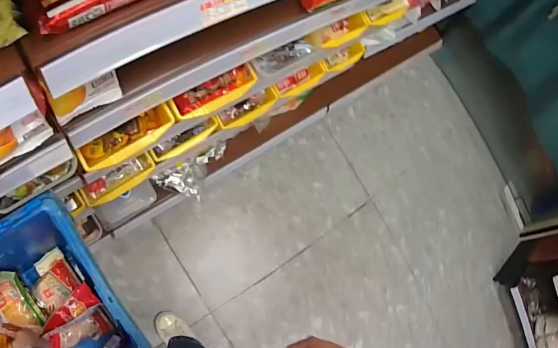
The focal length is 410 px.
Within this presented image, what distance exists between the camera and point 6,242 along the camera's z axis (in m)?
0.689

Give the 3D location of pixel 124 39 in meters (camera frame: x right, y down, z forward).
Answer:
(-0.153, -0.142, 0.377)

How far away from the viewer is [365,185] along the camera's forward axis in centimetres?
167.7

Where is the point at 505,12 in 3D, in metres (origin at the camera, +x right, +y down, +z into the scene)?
(1.089, -0.717, 1.536)

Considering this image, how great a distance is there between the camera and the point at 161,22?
395 mm

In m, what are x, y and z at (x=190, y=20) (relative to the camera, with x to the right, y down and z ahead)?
(-0.092, -0.174, 0.424)

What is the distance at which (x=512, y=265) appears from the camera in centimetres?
177.2

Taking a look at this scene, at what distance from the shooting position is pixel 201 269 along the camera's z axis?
1.333m

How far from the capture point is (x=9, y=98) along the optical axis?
314 mm

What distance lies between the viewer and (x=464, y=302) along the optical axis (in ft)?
5.542

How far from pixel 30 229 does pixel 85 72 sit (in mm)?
515

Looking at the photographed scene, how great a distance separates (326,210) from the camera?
1570 mm

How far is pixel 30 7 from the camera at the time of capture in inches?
12.28
